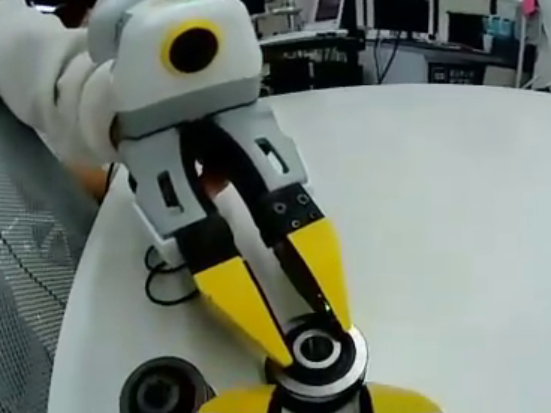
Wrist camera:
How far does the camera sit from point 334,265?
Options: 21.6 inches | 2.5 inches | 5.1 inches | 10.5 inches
5.1 inches
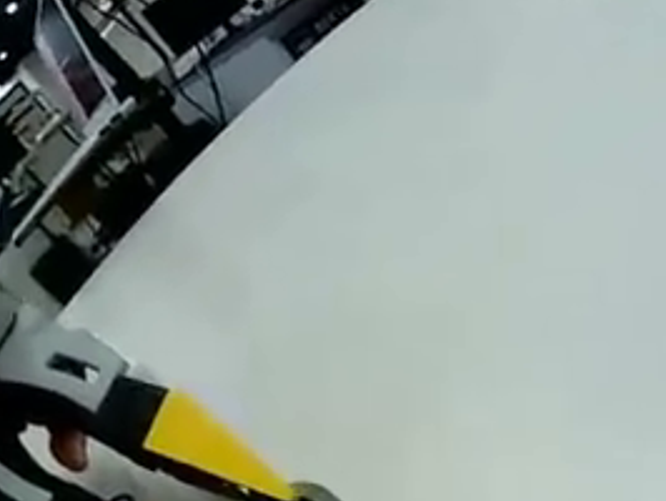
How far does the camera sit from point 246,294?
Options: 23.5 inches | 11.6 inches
11.6 inches
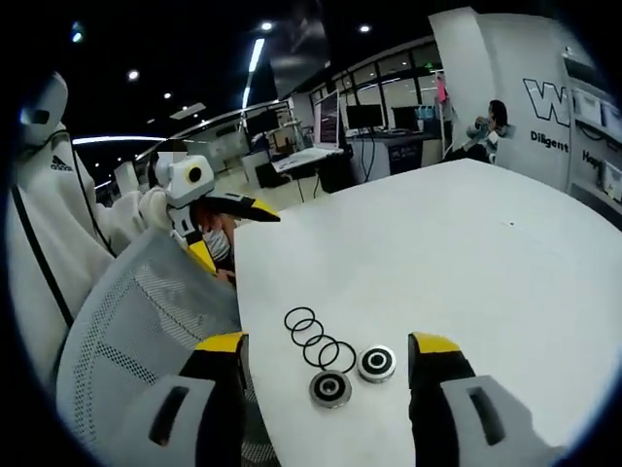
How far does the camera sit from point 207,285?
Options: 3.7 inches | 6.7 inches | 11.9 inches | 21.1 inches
11.9 inches
